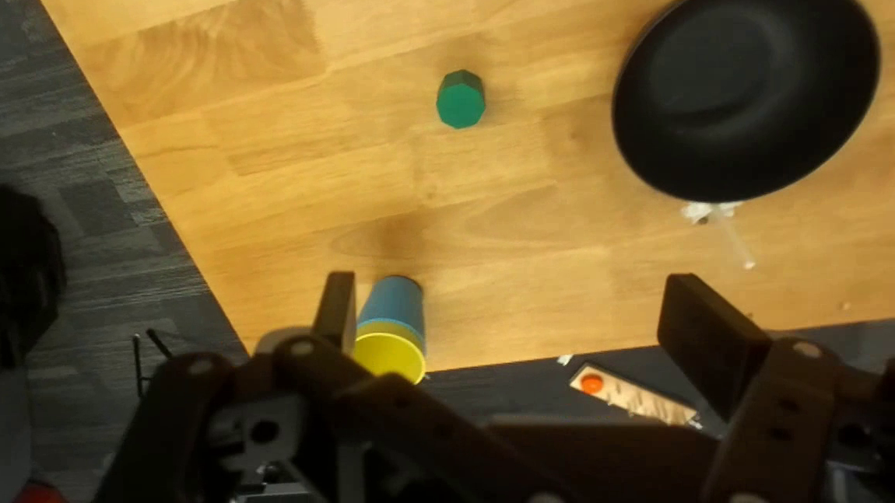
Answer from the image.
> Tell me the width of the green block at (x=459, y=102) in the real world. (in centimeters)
Approx. 3.9 cm
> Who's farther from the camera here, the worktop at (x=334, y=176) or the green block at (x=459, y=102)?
The worktop
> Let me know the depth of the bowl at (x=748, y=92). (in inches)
Approx. 18.2 in
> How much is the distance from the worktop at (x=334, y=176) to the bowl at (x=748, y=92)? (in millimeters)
Approx. 366 mm
